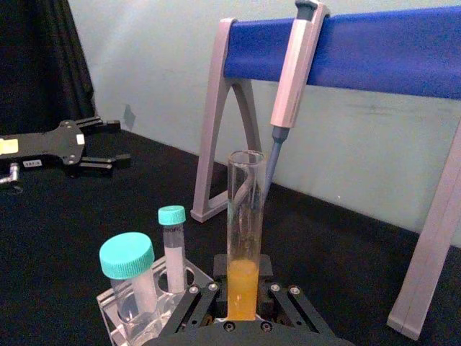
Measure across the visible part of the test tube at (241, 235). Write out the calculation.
Actual span: about 1.5 cm
Opposite edges: (227, 235), (261, 235)
Span in pixels = 261 - 227 = 34 px
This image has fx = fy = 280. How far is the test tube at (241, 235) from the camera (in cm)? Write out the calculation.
Depth = focal length * actual span / span in pixels = 280 * 1.5 / 34 = 12.4 cm
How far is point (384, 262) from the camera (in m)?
0.336
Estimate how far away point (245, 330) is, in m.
0.097
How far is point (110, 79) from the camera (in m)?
0.809
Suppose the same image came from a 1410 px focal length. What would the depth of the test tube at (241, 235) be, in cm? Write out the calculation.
Depth = focal length * actual span / span in pixels = 1410 * 1.5 / 34 = 62.2 cm
